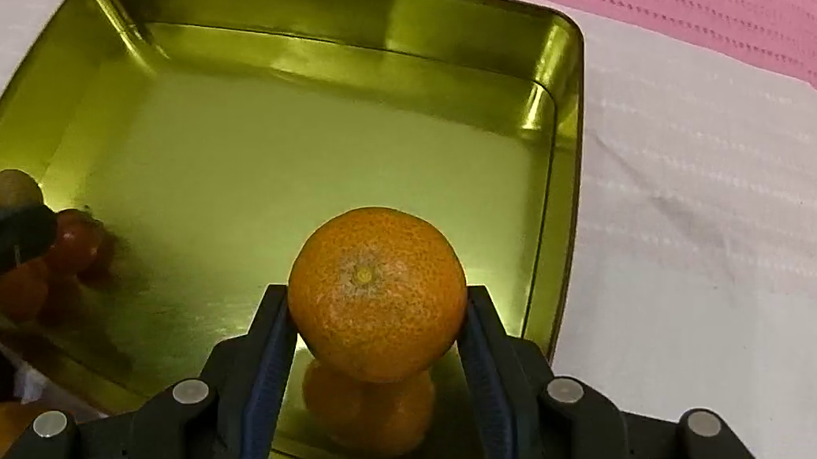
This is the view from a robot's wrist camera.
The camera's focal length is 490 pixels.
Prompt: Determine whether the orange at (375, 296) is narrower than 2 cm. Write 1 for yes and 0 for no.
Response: 0

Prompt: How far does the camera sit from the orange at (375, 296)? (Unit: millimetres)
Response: 98 mm

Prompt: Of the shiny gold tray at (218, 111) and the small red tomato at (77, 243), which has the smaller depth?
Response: the small red tomato

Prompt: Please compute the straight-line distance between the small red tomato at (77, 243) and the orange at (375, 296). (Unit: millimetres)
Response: 142 mm

